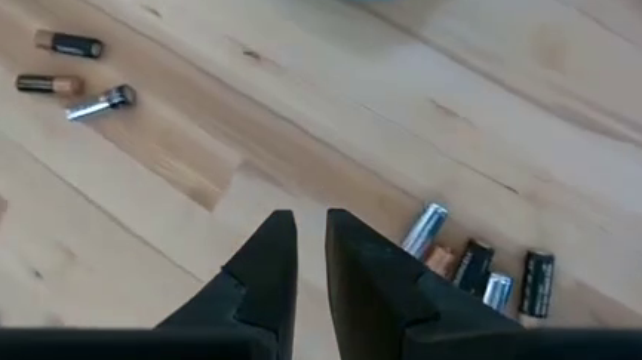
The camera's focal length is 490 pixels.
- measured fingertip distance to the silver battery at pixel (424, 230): 17.8 centimetres
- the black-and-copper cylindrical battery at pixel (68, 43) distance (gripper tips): 28.1 centimetres
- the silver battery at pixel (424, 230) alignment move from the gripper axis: 7.9 centimetres to the right, 7.8 centimetres down
